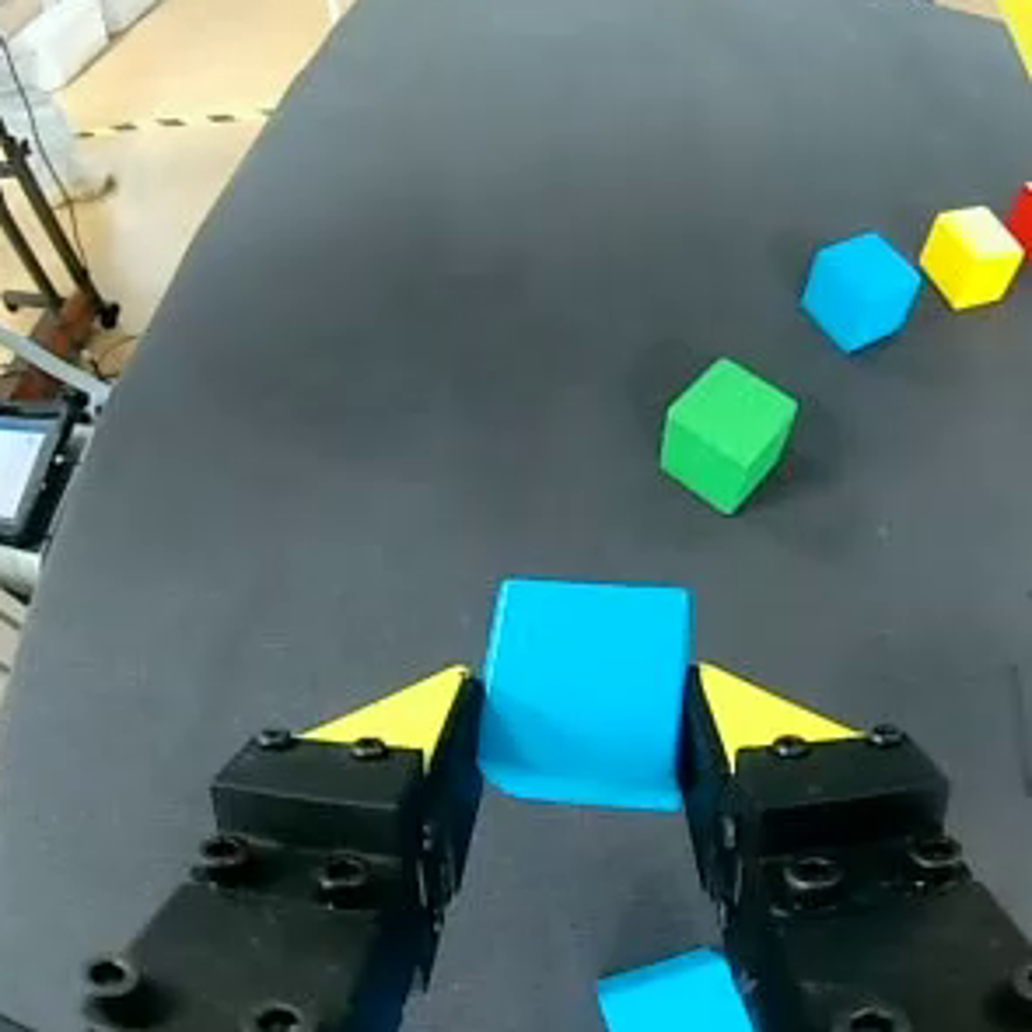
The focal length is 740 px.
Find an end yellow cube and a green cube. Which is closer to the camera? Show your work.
End yellow cube: at (970, 257), depth ≈ 27.3 cm
Green cube: at (729, 425), depth ≈ 21.7 cm
Depths: 21.7 < 27.3
Closer to the camera: green cube
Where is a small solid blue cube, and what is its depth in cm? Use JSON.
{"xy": [589, 659], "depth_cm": 10.0}
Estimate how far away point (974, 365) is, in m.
0.273
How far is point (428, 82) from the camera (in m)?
0.387
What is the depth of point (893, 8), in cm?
48.5
